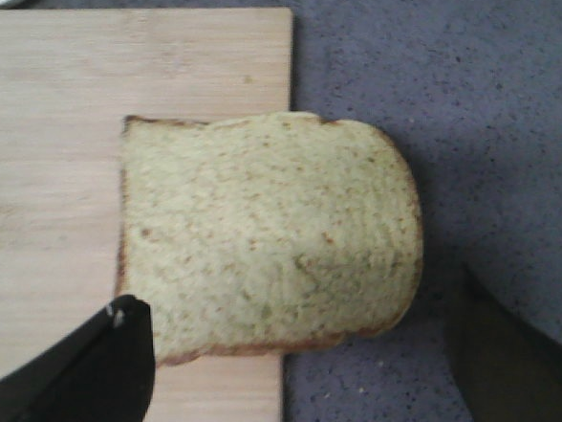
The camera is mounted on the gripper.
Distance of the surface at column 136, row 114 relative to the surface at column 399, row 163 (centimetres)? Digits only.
13.9

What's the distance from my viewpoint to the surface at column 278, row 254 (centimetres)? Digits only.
22.3

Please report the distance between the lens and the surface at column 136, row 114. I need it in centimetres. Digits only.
25.1

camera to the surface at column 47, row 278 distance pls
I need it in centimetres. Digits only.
23.9

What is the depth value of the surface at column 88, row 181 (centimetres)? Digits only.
24.6

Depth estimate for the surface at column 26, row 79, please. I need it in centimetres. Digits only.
25.6

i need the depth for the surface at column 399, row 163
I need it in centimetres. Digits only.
22.6

